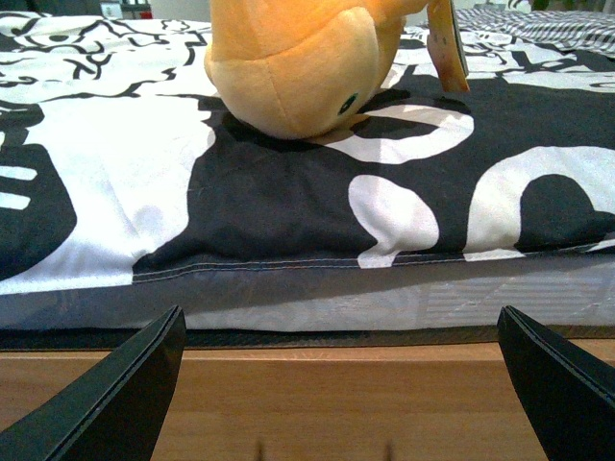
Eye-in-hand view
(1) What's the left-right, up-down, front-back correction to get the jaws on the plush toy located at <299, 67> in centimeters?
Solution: The fingertips need to go 1.2 cm to the left, 4.7 cm up and 12.3 cm forward.
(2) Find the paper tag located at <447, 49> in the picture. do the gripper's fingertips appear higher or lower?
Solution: In the picture, the gripper's fingertips appear lower than the paper tag located at <447, 49>.
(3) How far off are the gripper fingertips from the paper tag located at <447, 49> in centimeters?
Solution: 26.2 cm, roughly.
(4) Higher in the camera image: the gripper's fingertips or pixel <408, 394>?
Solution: The gripper's fingertips are higher in the camera image.
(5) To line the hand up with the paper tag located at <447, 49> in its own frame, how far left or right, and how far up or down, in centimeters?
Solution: In the gripper's own frame, pointing the fingers straight at the paper tag located at <447, 49> calls for a shift of 9.5 cm to the right and 4.8 cm up.
